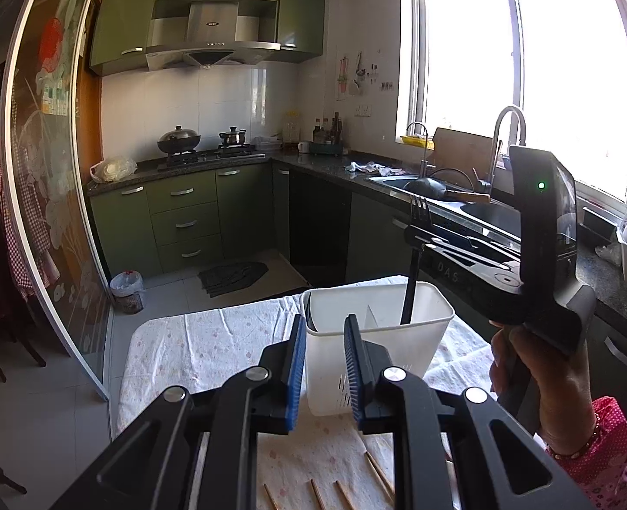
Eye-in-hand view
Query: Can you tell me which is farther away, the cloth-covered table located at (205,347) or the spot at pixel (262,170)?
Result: the spot at pixel (262,170)
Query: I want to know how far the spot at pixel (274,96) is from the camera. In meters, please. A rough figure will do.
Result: 2.07 meters
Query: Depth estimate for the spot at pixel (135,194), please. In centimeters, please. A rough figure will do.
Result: 137 centimeters
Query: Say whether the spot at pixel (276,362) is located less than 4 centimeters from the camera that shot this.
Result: nope
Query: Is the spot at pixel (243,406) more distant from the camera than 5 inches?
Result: nope
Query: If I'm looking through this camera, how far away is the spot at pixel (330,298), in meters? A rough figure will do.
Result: 0.27 meters
